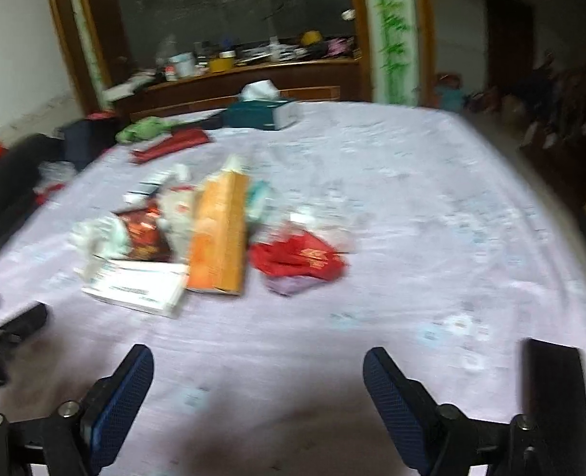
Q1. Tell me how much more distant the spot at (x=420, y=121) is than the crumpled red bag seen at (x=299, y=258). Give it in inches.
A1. 14.0 inches

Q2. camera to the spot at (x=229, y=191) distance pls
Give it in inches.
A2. 9.2 inches

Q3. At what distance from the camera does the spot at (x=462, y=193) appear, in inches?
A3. 13.6 inches

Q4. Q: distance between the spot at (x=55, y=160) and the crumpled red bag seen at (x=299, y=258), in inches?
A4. 58.2 inches

